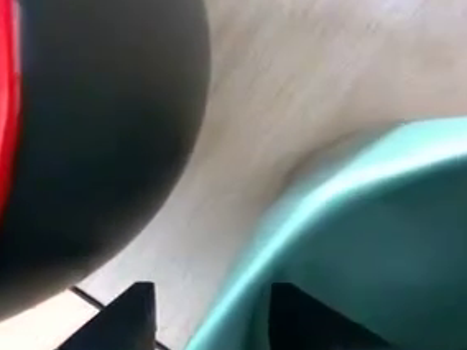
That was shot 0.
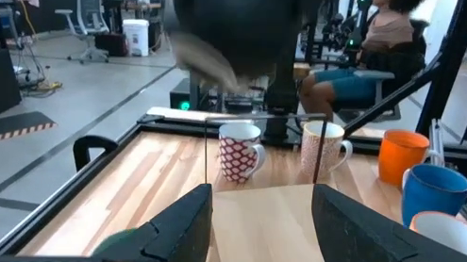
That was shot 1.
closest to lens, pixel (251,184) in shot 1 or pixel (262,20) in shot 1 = pixel (262,20) in shot 1
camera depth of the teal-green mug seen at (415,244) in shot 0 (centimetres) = 15
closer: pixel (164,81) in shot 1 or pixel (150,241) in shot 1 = pixel (150,241) in shot 1
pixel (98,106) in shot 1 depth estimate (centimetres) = 351
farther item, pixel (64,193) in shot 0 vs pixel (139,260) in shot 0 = pixel (139,260) in shot 0
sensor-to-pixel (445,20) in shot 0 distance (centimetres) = 14
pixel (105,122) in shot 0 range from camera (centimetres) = 7
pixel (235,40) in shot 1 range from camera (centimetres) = 21
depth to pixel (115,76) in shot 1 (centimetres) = 467
